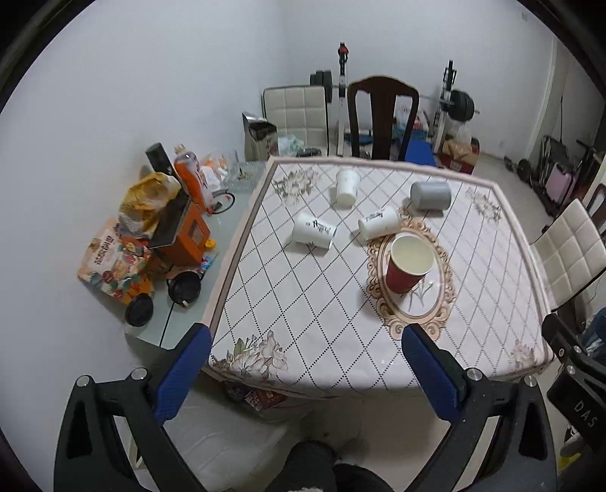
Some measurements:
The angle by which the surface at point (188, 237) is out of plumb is 0°.
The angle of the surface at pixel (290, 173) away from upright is 90°.
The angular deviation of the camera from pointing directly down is 38°.
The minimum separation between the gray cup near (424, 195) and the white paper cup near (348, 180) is 14 centimetres.
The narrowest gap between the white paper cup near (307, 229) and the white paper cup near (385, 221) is 6 centimetres.
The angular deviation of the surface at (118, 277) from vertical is 28°.
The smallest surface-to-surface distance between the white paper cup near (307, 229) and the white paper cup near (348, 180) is 11 centimetres.
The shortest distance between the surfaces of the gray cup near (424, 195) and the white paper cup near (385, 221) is 11 centimetres.
